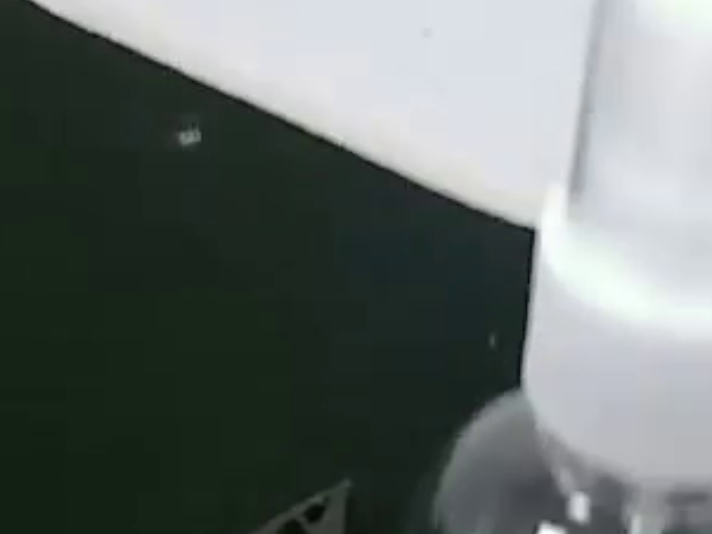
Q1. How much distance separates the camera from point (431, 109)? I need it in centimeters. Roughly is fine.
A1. Approx. 32 centimeters.

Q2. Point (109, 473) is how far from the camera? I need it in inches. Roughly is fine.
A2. Approx. 9 inches.

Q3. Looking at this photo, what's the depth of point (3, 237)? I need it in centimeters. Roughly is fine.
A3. Approx. 28 centimeters.

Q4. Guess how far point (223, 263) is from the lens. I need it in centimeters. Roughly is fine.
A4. Approx. 28 centimeters.

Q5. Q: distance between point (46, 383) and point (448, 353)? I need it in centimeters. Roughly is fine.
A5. Approx. 9 centimeters.

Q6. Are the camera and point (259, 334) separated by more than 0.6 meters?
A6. Nope.

